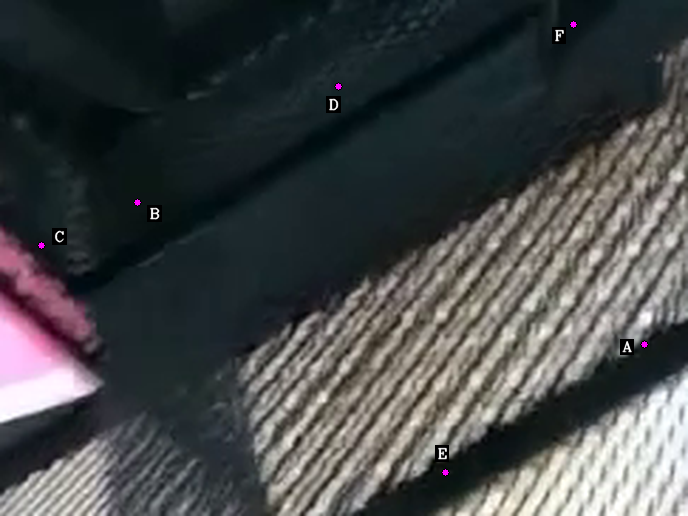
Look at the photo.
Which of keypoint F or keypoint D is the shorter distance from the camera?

In the comparison between keypoint F and keypoint D, the closer to the camera is keypoint F.

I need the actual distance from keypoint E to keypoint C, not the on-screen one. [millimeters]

The 3D distance between keypoint E and keypoint C comes to 78 millimeters.

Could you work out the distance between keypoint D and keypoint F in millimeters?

Going straight from keypoint D to keypoint F covers 63 millimeters.

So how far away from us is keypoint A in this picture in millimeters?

The camera sees keypoint A at a depth of 98 millimeters.

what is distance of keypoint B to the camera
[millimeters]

Keypoint B appears at a camera distance of 150 millimeters.

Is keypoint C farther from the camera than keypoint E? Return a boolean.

true

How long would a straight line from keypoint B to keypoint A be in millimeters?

The actual distance between keypoint B and keypoint A is close to 86 millimeters.

